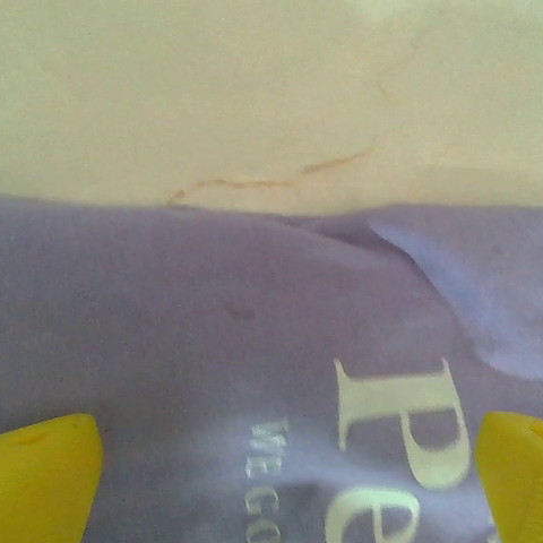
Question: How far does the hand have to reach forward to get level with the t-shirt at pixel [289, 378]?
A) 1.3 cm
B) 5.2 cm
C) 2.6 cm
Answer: C

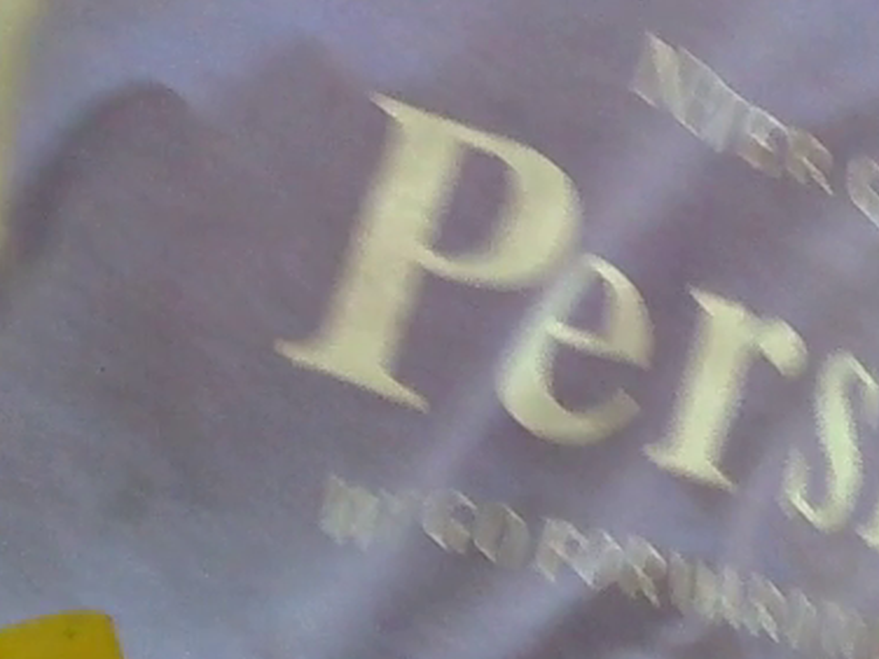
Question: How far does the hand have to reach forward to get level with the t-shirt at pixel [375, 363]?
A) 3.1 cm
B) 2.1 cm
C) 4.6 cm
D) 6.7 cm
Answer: D

